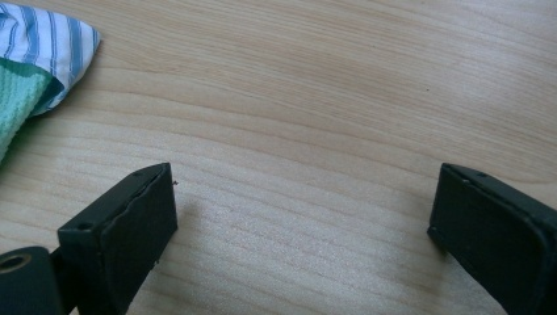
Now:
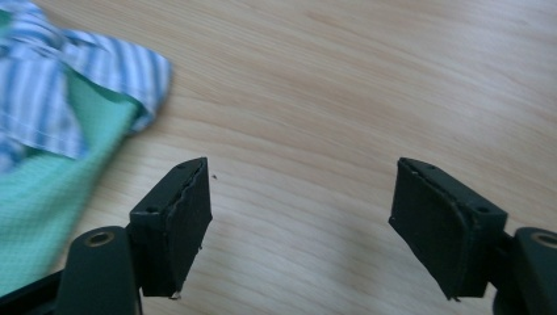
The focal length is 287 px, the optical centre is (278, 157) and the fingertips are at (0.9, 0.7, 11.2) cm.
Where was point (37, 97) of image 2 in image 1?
out of view
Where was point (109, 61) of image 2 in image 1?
[16, 30]
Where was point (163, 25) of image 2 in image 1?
out of view
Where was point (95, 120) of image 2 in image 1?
out of view
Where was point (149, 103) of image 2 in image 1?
[62, 73]
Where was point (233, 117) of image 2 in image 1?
[168, 86]
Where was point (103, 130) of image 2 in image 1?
[4, 109]
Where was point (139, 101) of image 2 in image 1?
[50, 72]
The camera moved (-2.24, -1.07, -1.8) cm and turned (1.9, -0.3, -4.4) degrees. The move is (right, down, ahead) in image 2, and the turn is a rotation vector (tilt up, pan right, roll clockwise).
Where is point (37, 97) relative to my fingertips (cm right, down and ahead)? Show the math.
Match in image 1: out of view, so can't triangulate
Depth by eye ≈ 12.6 cm
Right of the camera = (x - centre x) × depth / focal length = (37 - 278) × 12.6 / 287 = -10.6 cm
Down from the camera = (y - centre y) × depth / focal length = (97 - 157) × 12.6 / 287 = -2.6 cm
From the fingertips = (right, down, depth) - fingertips = (-10.6, -2.6, 12.6) - (0.9, 0.7, 11.2) = (-11.5, -3.3, 1.4) cm
Is that point where the fingertips would close? no
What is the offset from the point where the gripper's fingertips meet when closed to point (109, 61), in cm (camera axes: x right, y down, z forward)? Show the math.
Match in image 1: (16, 30)
Lens distortion: small
With the camera's turn undone = (16, 30) rotated by (-1.9, 0.3, 4.4) degrees = (33, 23)
Disparity in x = 33 - 109 = -76 px
Pixels from centre = 33 - 278 = -245 px
Depth = (focal length × move right - pixels from centre × move ahead) / disparity = (287 × (-2.24) - (-245) × (-1.8)) / (-76) = (-642.88 - 441) / (-76) = -1083.88 / (-76) = 14.3 cm
Right of the camera = (x - centre x) × depth / focal length = (109 - 278) × 14.3 / 287 = -8.4 cm
Down from the camera = (y - centre y) × depth / focal length = (61 - 157) × 14.3 / 287 = -4.8 cm
From the fingertips = (right, down, depth) - fingertips = (-8.4, -4.8, 14.3) - (0.9, 0.7, 11.2) = (-9.3, -5.5, 3.1) cm
Is that point where the fingertips would close? no
